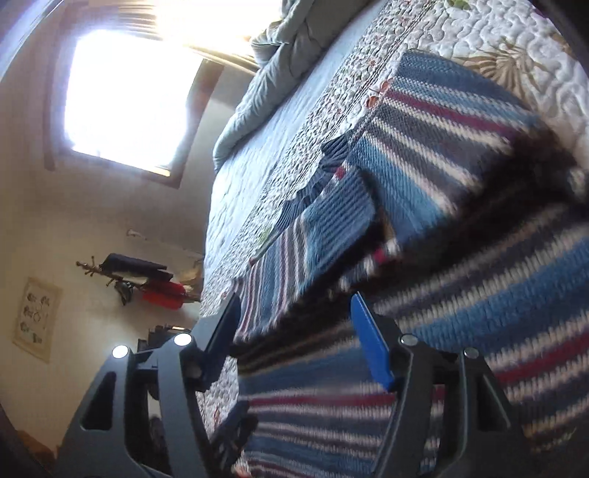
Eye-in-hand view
Q: distance camera the point at (280, 86)
Options: 1.187 m | 0.323 m | 0.620 m
A: 0.620 m
Q: how far is it the point at (398, 188) to the point at (264, 177)
Options: 2.340 m | 1.144 m | 0.559 m | 4.789 m
A: 0.559 m
Q: Which object lies further away from the lens, the point at (462, 111) or the point at (398, 188)?
Options: the point at (462, 111) | the point at (398, 188)
A: the point at (398, 188)
